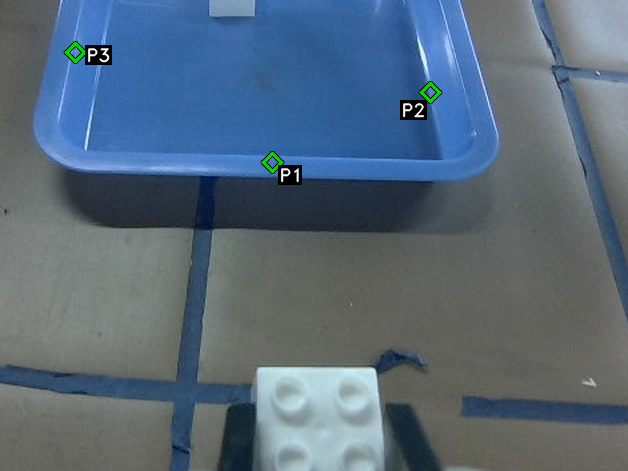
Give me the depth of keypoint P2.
Around 16.5 in.
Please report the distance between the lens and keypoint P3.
Around 14.7 in.
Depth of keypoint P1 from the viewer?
Around 13.1 in.
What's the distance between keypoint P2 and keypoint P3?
Around 9.1 in.
